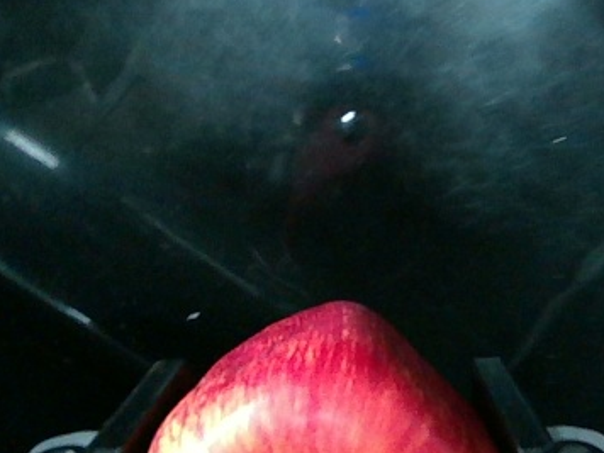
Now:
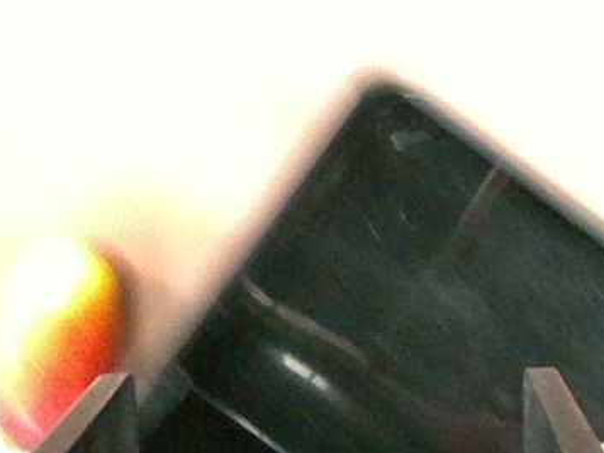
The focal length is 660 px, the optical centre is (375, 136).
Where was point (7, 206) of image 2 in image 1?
out of view
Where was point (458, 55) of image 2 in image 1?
out of view
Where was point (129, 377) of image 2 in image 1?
on the gripper
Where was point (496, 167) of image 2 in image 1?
out of view
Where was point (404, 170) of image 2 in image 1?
out of view
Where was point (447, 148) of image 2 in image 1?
out of view
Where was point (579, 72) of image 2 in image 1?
out of view
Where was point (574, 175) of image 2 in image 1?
out of view
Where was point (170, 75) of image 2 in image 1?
out of view
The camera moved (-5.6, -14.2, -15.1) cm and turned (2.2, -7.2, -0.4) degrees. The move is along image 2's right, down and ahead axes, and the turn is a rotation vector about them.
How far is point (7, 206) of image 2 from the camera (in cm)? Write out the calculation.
Same point in image 1: out of view, so can't triangulate
Depth: about 37.9 cm
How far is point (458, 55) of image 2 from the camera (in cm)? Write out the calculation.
Same point in image 1: out of view, so can't triangulate
Depth: about 33.0 cm
